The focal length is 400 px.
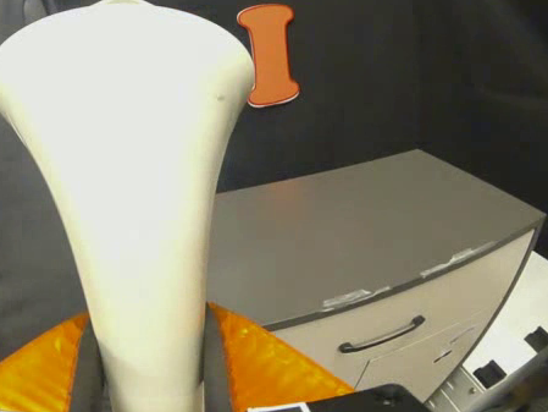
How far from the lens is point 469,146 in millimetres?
1266

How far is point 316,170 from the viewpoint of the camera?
1352 mm

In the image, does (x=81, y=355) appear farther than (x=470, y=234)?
No

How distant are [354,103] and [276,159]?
1.139 ft

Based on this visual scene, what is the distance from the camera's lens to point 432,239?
49.4cm

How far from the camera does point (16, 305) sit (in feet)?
1.213

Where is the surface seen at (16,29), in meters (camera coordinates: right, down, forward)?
(-0.237, -0.191, 0.286)

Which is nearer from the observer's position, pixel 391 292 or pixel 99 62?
pixel 99 62

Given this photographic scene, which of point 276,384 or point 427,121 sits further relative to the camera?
point 427,121

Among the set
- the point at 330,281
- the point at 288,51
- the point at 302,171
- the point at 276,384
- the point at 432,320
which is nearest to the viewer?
the point at 276,384

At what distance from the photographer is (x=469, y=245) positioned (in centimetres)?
47.9

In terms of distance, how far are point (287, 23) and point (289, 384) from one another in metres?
1.187

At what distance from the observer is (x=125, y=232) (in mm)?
110

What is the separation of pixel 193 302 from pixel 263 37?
3.656 ft

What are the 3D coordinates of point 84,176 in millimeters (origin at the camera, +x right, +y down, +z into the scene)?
(-54, -9, 106)

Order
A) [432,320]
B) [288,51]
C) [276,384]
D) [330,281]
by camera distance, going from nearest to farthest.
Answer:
1. [276,384]
2. [330,281]
3. [432,320]
4. [288,51]

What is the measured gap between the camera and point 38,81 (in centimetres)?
9.9

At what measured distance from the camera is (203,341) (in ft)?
0.419

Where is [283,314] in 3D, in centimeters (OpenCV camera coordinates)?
(1.5, 12.3, 38.8)

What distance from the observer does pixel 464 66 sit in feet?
3.816

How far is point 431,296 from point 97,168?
482 millimetres

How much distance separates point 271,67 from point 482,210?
0.819 m

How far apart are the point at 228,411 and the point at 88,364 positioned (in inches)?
1.76
